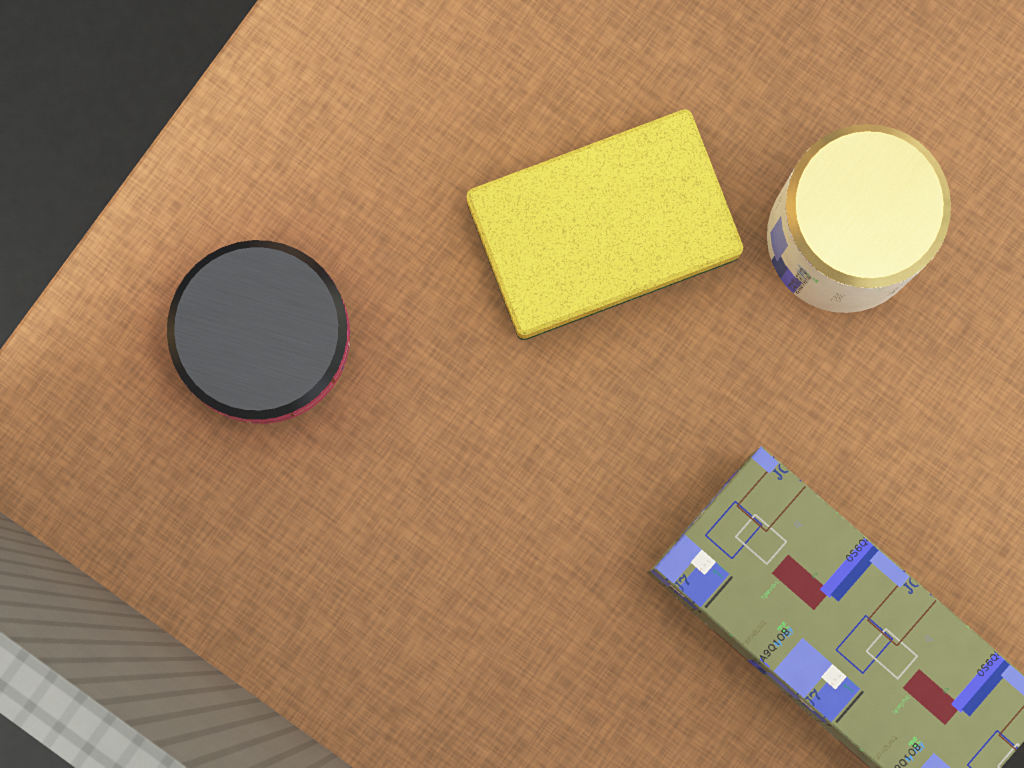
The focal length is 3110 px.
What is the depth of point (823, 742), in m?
1.478
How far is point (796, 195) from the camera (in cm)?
139.0
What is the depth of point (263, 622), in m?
1.483
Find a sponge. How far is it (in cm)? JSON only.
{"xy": [604, 224], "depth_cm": 147.2}
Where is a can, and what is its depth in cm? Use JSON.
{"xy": [258, 331], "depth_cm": 145.9}
